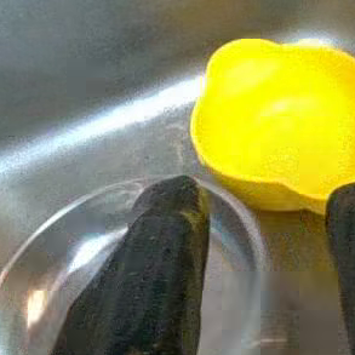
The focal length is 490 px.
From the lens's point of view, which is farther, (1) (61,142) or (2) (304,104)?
(1) (61,142)

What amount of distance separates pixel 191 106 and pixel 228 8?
0.069 meters

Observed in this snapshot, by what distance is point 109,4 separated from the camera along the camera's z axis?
0.968 feet

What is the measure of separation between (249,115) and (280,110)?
0.067 feet

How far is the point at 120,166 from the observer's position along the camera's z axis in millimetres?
328

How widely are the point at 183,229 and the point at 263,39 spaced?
276 millimetres

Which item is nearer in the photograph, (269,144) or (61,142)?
(269,144)

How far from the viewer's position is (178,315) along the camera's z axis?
0.063 metres

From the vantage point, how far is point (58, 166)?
0.339 meters

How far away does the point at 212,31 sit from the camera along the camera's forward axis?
1.045ft

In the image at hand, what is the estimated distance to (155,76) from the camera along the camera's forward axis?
33.2cm

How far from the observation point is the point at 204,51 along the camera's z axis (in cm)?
32.6

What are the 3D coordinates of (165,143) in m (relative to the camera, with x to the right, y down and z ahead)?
(-0.008, -0.023, 0.326)

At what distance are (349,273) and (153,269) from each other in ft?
0.123

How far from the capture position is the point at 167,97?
0.336 meters

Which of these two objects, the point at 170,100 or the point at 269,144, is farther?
the point at 170,100

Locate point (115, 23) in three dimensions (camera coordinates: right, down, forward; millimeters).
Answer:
(-38, -97, 305)
